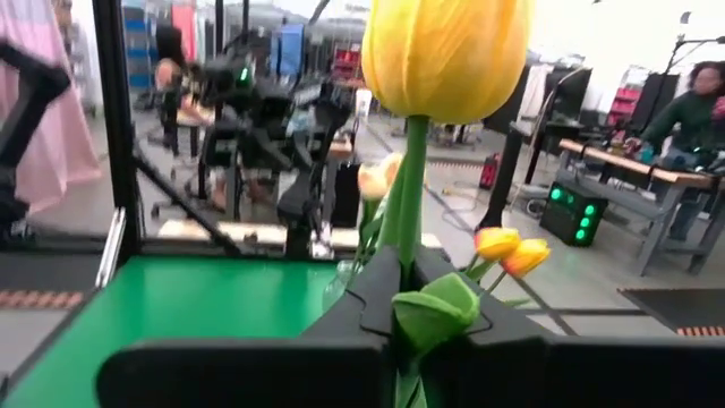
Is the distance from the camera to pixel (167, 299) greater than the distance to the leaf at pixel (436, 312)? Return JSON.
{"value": true}
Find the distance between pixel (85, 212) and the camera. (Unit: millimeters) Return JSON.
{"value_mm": 2819}
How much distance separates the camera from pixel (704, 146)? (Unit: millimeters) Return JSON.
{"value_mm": 2823}
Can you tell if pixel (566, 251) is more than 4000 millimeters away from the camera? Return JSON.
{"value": false}
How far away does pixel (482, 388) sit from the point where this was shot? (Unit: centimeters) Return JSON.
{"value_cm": 5.3}
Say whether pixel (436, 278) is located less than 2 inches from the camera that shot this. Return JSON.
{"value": false}
